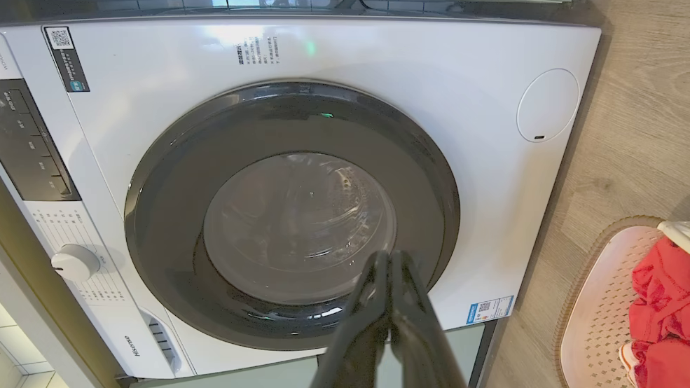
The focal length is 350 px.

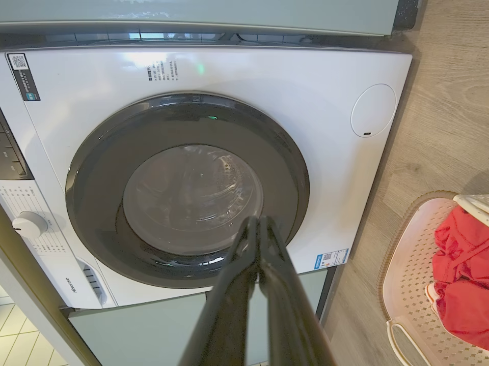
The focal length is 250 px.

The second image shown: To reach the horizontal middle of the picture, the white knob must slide right.
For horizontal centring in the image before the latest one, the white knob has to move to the right.
